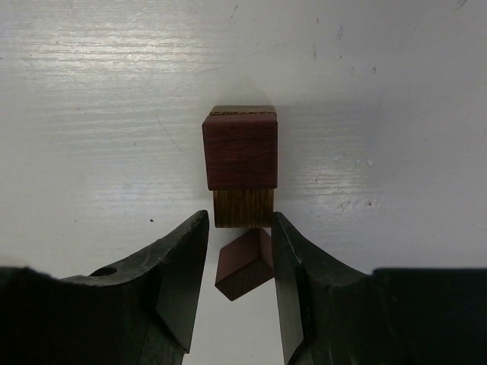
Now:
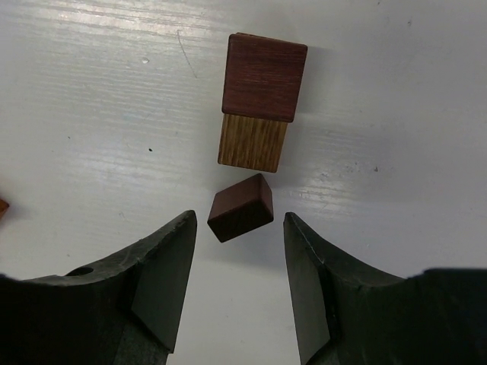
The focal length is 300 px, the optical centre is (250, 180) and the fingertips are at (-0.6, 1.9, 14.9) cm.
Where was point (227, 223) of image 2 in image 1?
[234, 283]
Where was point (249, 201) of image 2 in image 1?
[251, 262]
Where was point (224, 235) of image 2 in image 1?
[232, 294]
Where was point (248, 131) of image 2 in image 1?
[238, 196]
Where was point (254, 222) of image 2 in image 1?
[258, 279]
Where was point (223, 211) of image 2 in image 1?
[228, 273]
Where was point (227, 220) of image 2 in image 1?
[234, 280]
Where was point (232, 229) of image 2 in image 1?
[239, 287]
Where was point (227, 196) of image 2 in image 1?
[231, 255]
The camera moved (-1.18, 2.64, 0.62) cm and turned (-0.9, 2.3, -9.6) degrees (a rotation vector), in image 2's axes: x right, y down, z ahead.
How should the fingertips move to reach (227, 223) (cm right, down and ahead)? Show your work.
Match in image 1: (234, 283)
Lens distortion: small
With the camera's turn undone = (234, 283) rotated by (0.9, -2.3, 9.6) degrees = (205, 273)
Parallax in y = 273 - 223 = 50 px
Pixels from centre = 273 - 180 = 93 px
Depth = (focal length * move down - pixels from centre * move ahead) / parallax = (300 * 2.64 - 93 * 0.62) / 50 = (792 - 57.66) / 50 = 734.34 / 50 = 14.7 cm
Right of the camera = (x - centre x) * depth / focal length = (227 - 250) * 14.7 / 300 = -1.1 cm
Down from the camera = (y - centre y) * depth / focal length = (223 - 180) * 14.7 / 300 = 2.1 cm
From the fingertips = (right, down, depth) - fingertips = (-1.1, 2.1, 14.7) - (-0.6, 1.9, 14.9) = (-0.5, 0.2, -0.2) cm
If I closed now, would that point be between the fingertips? yes
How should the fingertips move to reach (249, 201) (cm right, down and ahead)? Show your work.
Match in image 1: (251, 262)
Lens distortion: small
With the camera's turn undone = (251, 262) rotated by (0.9, -2.3, 9.6) degrees = (226, 255)
Parallax in y = 255 - 201 = 54 px
Pixels from centre = 255 - 180 = 75 px
Depth = (focal length * move down - pixels from centre * move ahead) / parallax = (300 * 2.64 - 75 * 0.62) / 54 = (792 - 46.5) / 54 = 745.5 / 54 = 13.8 cm
Right of the camera = (x - centre x) * depth / focal length = (249 - 250) * 13.8 / 300 = 0.0 cm
Down from the camera = (y - centre y) * depth / focal length = (201 - 180) * 13.8 / 300 = 1.0 cm
From the fingertips = (right, down, depth) - fingertips = (0.0, 1.0, 13.8) - (-0.6, 1.9, 14.9) = (0.6, -0.9, -1.1) cm
If I closed now, would that point be between the fingertips? maybe
